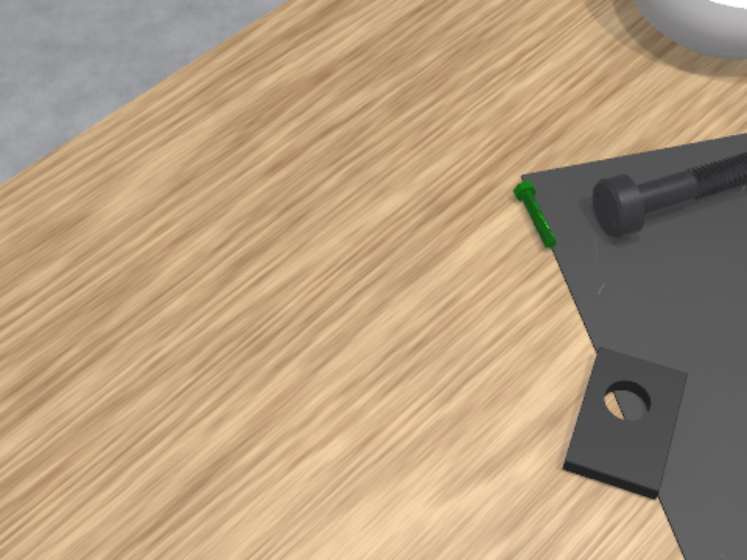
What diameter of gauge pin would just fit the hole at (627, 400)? 2.5 cm.
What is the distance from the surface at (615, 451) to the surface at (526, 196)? 18.2 cm.
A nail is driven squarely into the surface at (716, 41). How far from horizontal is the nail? 20°.
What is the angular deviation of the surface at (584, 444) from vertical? 90°.
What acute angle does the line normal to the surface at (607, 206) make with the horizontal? 1°.
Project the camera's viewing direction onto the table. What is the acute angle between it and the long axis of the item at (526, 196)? 16°.
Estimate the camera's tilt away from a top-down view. 36°.
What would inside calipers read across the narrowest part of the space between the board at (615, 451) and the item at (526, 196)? 7.9 cm.
